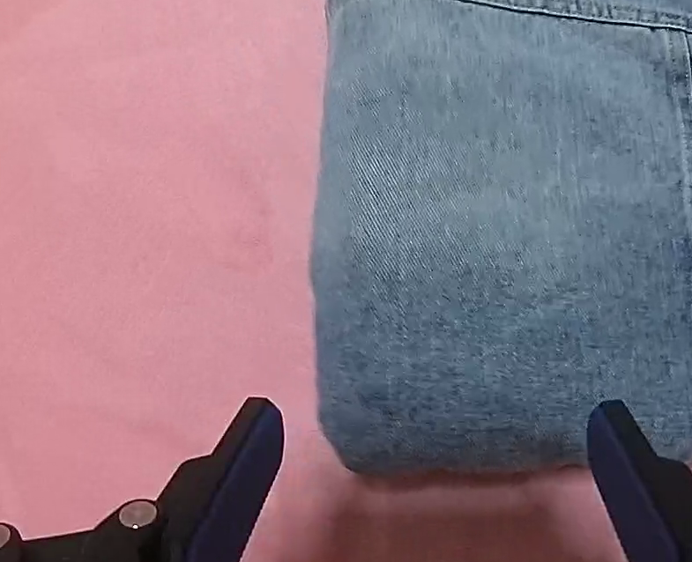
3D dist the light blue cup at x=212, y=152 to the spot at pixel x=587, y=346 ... no light blue cup in this image
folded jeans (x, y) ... x=592, y=160
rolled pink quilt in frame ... no
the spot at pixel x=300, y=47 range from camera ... 0.243m
